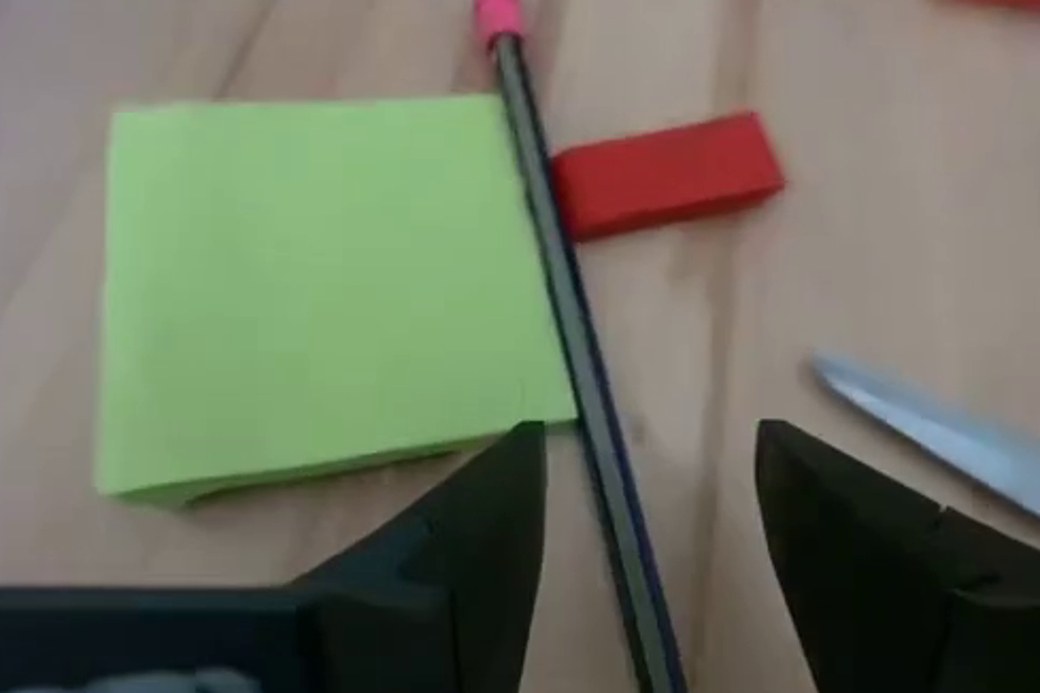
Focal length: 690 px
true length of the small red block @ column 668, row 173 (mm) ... 47
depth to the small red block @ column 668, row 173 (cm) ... 14
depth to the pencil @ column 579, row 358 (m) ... 0.13
